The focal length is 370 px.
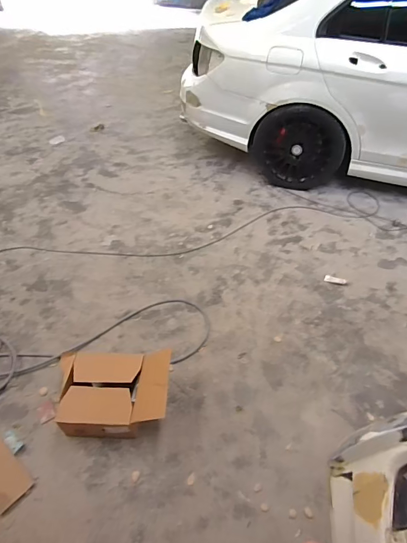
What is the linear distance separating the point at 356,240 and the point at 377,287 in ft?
1.282

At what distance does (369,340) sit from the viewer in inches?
75.30

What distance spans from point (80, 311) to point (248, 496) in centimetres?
124.7

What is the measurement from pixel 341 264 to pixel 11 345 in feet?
6.141

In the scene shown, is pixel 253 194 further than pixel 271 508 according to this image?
Yes

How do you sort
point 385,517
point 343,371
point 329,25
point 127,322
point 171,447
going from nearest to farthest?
point 385,517, point 171,447, point 343,371, point 127,322, point 329,25

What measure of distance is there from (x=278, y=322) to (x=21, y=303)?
1424 mm

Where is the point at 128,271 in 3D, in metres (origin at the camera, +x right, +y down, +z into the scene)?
(-0.451, 0.003, 2.252)

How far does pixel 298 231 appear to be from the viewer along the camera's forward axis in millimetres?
2479

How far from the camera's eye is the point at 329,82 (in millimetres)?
2332

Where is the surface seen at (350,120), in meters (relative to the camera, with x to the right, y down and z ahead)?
(0.943, -0.969, 2.457)

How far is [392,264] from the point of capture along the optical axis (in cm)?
222.2

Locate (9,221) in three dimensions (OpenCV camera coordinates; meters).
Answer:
(-1.347, -0.342, 2.589)

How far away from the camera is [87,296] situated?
2124mm

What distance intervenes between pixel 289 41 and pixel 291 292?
1.514 meters

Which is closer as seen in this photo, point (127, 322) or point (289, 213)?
point (127, 322)

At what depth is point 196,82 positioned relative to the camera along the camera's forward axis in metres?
2.669

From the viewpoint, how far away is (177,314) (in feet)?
6.629

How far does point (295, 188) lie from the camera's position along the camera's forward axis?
2810 millimetres

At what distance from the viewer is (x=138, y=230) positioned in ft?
8.145

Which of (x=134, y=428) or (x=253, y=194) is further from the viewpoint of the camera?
(x=253, y=194)

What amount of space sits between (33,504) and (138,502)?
412 mm

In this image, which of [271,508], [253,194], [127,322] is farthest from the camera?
[253,194]
